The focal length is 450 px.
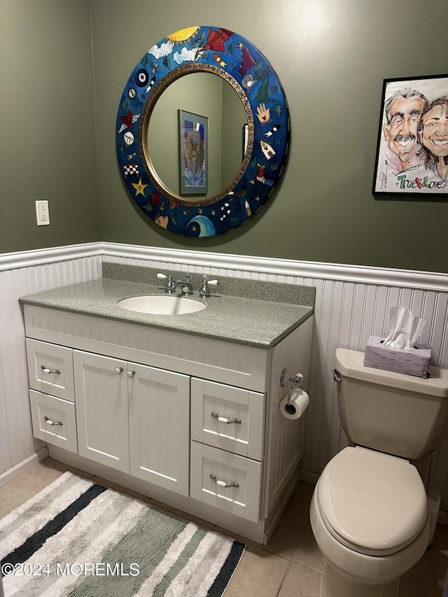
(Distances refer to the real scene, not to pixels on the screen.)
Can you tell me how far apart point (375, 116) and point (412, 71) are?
0.18m

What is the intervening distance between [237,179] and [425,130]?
2.42 feet

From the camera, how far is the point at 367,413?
1.63 m

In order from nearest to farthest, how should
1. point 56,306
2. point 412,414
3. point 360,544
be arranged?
point 360,544 < point 412,414 < point 56,306

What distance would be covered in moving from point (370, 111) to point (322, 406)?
3.99ft

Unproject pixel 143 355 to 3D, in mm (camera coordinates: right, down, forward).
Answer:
(-306, 219, 1706)

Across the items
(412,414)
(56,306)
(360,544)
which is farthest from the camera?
(56,306)

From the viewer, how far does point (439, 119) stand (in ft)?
5.07

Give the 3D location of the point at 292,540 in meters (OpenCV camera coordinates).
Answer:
(0.27, 0.93, 1.72)

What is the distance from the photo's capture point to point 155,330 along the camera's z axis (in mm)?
1659

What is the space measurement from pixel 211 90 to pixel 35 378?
149cm

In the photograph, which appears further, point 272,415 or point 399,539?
point 272,415

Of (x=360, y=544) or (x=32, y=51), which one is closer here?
(x=360, y=544)

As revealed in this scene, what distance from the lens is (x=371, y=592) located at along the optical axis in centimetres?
137

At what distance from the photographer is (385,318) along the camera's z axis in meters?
1.76

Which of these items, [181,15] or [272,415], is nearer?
[272,415]

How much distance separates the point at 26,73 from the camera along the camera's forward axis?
1.88 m

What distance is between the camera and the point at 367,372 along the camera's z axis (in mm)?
1608

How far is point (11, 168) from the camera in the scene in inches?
73.7

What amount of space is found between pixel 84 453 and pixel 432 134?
6.17 feet

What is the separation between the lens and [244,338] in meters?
1.49

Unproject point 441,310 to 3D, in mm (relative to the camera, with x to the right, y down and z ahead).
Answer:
(809, 44, 1664)

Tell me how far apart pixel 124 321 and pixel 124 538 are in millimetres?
816
